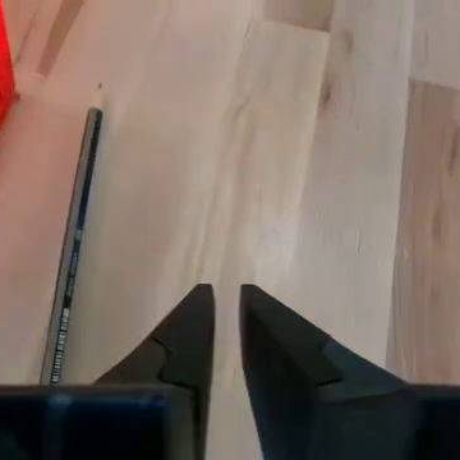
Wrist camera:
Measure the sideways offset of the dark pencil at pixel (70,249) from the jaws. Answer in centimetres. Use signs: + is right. -6.4
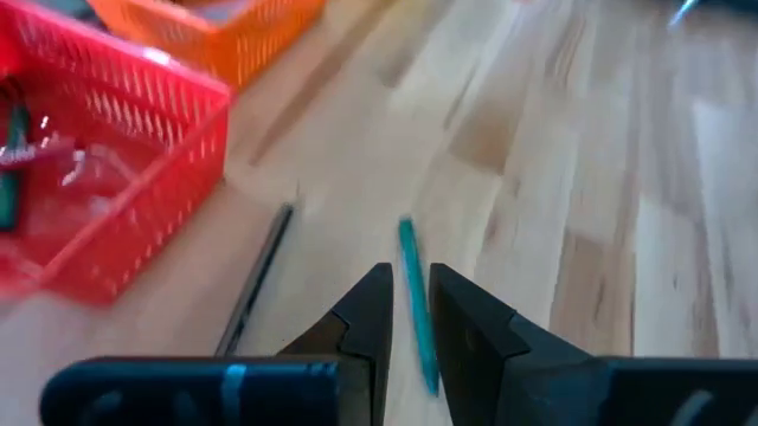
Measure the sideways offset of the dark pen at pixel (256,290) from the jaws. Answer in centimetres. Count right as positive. -6.9
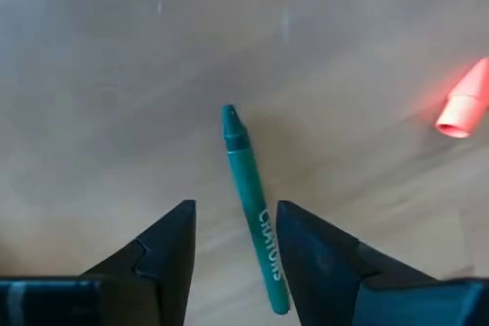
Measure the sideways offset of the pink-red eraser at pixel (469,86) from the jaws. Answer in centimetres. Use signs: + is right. 6.9
